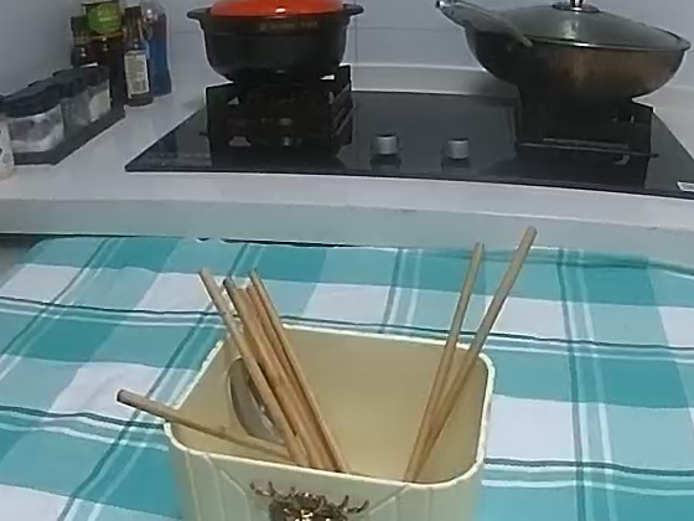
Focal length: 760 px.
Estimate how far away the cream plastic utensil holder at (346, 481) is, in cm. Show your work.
Actual size ~ 14.9 cm
Opposite edges: (172, 457), (476, 500)
Size in the image = sqrt((476 - 172)**2 + (500 - 457)**2) = 307 px
Distance from the camera = focal length * actual size / size in the image = 760 * 14.9 / 307 = 36.9 cm
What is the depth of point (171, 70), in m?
1.337
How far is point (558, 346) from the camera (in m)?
0.654
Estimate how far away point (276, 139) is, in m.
1.000
